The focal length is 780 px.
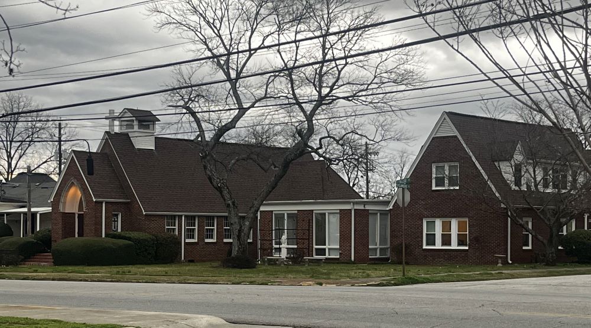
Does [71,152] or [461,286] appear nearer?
[461,286]

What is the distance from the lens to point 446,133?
40625 mm

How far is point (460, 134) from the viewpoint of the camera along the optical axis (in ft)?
132

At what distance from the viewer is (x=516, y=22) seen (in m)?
7.32

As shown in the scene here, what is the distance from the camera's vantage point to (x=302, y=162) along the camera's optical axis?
2036 inches

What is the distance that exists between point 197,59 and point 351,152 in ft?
48.9

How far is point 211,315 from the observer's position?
49.9ft

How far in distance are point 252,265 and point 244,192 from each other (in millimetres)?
15525

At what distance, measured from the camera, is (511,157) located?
3750cm

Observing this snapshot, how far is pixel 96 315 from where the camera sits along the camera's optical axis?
1511cm

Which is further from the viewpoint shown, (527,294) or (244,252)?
(244,252)

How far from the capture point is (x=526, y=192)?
37719 millimetres

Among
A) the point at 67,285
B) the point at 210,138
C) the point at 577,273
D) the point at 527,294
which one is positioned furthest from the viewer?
the point at 210,138

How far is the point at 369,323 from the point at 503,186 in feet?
85.2

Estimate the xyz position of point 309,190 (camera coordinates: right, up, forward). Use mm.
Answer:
(909, -1669, 48781)

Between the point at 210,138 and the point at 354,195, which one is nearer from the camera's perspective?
the point at 210,138

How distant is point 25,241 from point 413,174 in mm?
21479

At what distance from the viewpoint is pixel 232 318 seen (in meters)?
15.1

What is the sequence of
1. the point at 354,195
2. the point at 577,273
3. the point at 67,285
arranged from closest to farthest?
the point at 67,285, the point at 577,273, the point at 354,195

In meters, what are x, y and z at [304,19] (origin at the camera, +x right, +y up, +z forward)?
(0.39, 6.22, 33.50)

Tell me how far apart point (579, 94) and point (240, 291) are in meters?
15.8

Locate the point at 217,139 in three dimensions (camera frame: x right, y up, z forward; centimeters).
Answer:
(-361, 113, 3609)

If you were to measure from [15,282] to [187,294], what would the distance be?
33.8 feet
